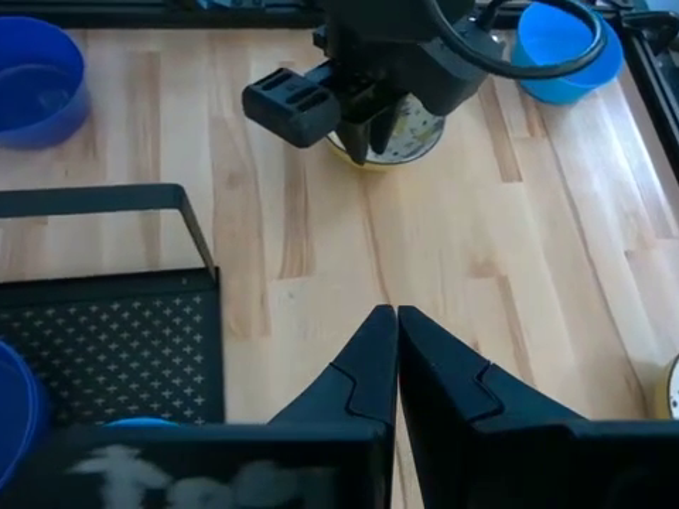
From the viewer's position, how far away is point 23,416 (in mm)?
333

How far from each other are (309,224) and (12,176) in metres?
0.26

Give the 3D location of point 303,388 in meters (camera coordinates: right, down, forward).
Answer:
(-0.029, 0.107, 0.372)

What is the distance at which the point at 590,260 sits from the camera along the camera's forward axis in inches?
17.35

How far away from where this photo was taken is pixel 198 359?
1.216 ft

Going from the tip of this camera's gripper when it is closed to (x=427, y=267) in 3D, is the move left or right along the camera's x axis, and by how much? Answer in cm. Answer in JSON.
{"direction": "right", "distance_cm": 6.5}

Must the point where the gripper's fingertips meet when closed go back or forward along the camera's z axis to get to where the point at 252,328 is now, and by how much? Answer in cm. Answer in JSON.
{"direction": "forward", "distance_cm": 27.6}

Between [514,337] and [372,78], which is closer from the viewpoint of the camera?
[372,78]

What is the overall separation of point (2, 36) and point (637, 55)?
668 mm

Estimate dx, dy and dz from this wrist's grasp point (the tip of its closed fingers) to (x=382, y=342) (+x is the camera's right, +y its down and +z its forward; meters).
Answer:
(-0.008, -0.002, -0.026)

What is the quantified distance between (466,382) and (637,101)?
0.60 metres

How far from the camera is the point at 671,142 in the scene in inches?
19.53

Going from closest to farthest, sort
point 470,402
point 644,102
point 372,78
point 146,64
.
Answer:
point 470,402 → point 372,78 → point 146,64 → point 644,102

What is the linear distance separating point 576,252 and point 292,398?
30.5cm

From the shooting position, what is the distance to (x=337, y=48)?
288 millimetres

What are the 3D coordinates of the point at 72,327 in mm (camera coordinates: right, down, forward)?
(-209, 57, 369)

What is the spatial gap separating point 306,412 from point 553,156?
19.54 inches

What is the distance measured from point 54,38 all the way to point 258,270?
0.28 metres

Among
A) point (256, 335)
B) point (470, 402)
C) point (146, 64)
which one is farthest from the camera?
point (146, 64)

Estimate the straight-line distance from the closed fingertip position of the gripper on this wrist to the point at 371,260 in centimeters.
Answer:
30.8

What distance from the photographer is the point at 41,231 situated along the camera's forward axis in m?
0.39

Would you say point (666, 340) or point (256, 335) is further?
point (666, 340)

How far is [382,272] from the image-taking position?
1.356 ft

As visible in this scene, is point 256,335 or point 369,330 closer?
point 369,330

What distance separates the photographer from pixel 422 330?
90mm

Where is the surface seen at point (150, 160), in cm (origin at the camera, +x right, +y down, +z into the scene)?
(-17.2, -8.6, 42.8)

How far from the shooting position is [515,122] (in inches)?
19.33
